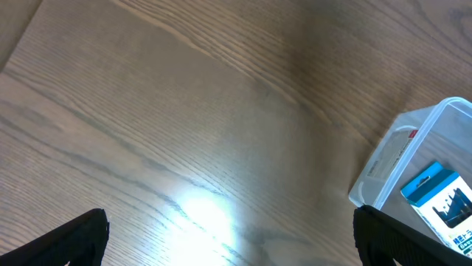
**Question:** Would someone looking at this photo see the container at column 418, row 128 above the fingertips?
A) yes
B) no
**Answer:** A

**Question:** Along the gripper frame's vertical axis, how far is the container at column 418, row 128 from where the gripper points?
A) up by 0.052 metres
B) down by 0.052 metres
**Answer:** B

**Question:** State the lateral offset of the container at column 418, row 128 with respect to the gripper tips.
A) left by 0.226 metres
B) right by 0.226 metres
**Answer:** B

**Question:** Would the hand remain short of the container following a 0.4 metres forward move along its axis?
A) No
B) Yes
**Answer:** A

